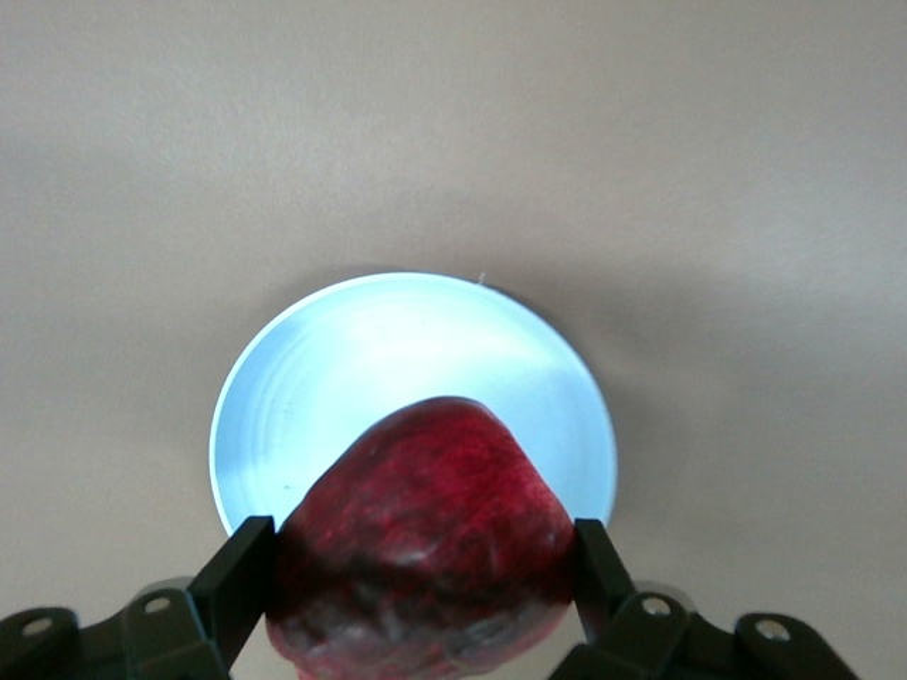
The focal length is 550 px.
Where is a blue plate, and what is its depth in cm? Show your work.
Location: (411, 347)
Endpoints: (215, 405), (599, 393)
Size in the image = sqrt((599 - 215)^2 + (405 - 393)^2) = 384 px
Actual size: about 18.5 cm
Depth = focal length * actual size / size in the image = 550 * 18.5 / 384 = 26.5 cm
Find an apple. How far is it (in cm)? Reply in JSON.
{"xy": [425, 531], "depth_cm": 12.5}
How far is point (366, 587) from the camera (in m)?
0.124
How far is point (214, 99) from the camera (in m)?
0.261
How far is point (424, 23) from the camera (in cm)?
25.1
